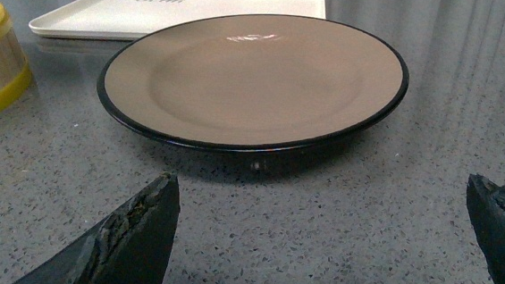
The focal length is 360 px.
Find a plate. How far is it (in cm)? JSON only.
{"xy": [247, 82], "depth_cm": 30.9}
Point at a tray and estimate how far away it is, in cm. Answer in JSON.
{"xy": [128, 11], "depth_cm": 53.9}
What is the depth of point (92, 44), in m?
0.428
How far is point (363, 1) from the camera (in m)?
0.618
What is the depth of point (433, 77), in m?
0.365
